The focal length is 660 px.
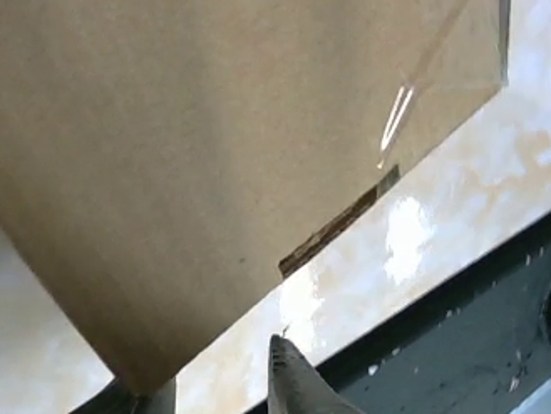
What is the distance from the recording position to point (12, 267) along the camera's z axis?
137mm

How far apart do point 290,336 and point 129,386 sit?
11.4 cm

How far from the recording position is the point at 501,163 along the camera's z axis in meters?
0.260

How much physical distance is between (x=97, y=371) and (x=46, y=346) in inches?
0.76

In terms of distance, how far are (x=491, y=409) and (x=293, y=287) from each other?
20.0 centimetres

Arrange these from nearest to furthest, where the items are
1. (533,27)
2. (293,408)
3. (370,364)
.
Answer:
(293,408)
(533,27)
(370,364)

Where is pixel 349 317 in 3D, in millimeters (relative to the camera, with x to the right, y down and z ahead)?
(26, 40, 235)

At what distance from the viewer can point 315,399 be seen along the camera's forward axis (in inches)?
4.07

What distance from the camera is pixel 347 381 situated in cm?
25.1

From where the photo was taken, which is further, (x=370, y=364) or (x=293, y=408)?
(x=370, y=364)

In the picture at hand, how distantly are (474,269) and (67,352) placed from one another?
0.627ft

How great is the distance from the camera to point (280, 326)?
21.0 cm

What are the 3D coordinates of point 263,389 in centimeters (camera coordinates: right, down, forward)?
(-0.4, 6.2, 21.8)

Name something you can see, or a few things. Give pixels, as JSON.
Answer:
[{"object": "box", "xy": [141, 89]}]

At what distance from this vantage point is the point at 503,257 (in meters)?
0.302

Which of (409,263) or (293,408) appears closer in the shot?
(293,408)

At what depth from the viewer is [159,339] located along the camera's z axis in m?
0.111

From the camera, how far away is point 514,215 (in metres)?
0.286
